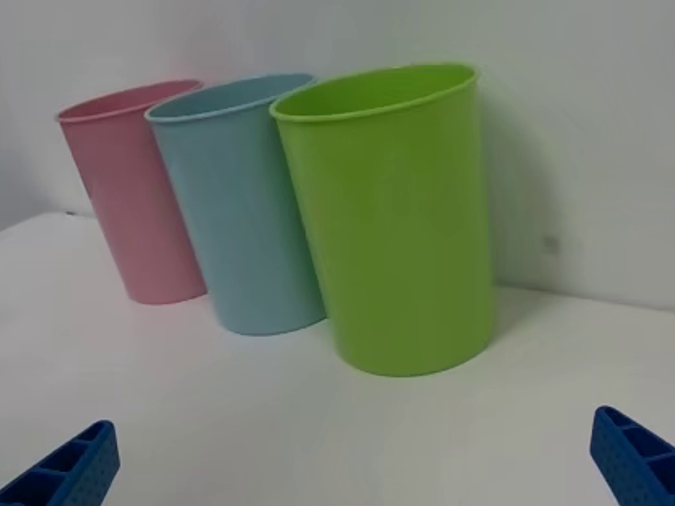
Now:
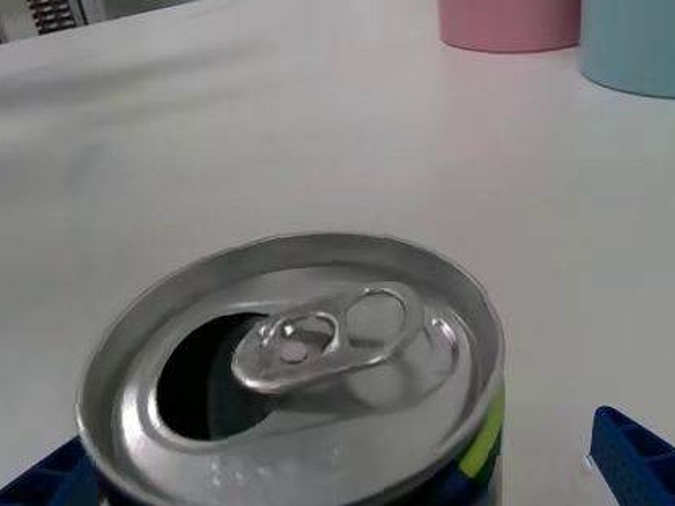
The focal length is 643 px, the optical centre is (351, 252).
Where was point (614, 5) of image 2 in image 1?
[215, 283]
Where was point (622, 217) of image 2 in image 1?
[209, 455]
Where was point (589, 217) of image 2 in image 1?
[191, 460]
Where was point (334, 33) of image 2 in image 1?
[45, 296]
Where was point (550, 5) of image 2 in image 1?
[192, 268]
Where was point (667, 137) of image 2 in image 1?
[253, 375]
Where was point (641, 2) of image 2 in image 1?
[228, 283]
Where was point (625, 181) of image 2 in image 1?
[219, 422]
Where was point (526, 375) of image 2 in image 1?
out of view
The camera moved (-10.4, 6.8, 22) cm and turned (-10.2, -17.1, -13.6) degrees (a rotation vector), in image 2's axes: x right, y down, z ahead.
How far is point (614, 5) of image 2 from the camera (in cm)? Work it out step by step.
In image 1: (215, 283)
Lens distortion: small
Without the rotation = (215, 283) rotated by (10.2, 17.1, 13.6) degrees = (418, 159)
Parallax in x = 418 - 614 = -196 px
Pixels from centre = 418 - 351 = 67 px
Depth = (focal length × move right - pixels from centre × move ahead) / parallax = (643 × (-10.4) - 67 × 22) / (-196) = (-6687.2 - 1474) / (-196) = -8161.2 / (-196) = 41.6 cm
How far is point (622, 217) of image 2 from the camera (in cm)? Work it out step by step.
In image 1: (209, 455)
Lens distortion: small
Without the rotation = (209, 455) rotated by (10.2, 17.1, 13.6) degrees = (376, 317)
Parallax in x = 376 - 622 = -246 px
Pixels from centre = 376 - 351 = 25 px
Depth = (focal length × move right - pixels from centre × move ahead) / parallax = (643 × (-10.4) - 25 × 22) / (-246) = (-6687.2 - 550) / (-246) = -7237.2 / (-246) = 29.4 cm
